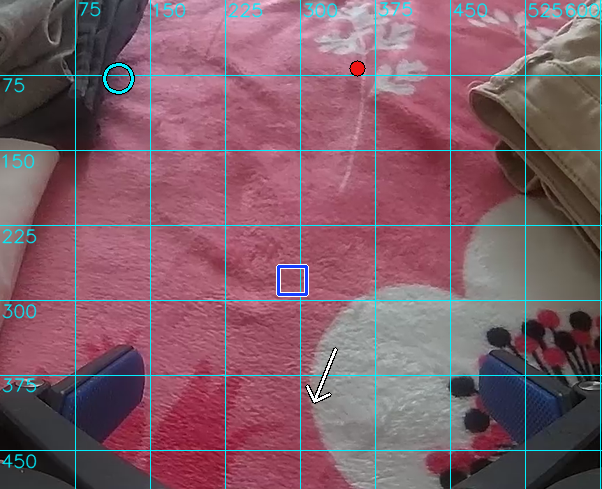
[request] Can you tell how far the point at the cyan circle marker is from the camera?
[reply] About 37.5 centimetres.
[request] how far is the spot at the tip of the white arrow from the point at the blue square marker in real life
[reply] Approximately 6.1 centimetres.
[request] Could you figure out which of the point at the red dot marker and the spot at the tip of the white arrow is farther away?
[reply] It's the point at the red dot marker.
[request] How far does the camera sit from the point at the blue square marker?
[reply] Approximately 24.4 centimetres.
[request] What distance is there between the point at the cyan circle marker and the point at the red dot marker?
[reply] It's about 18.4 centimetres.
